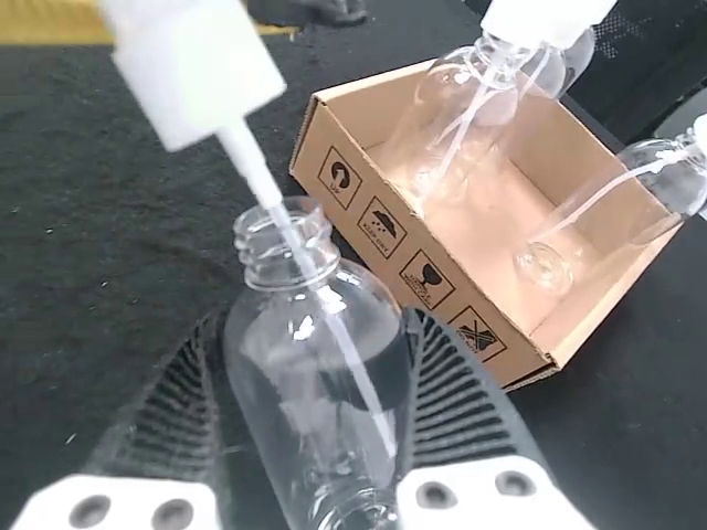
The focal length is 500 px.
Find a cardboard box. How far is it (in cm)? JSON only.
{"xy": [440, 265], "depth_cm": 20.9}
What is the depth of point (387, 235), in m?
0.227
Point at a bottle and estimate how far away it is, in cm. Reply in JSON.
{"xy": [327, 455], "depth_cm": 11.8}
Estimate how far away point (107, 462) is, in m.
0.082
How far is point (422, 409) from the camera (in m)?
0.098
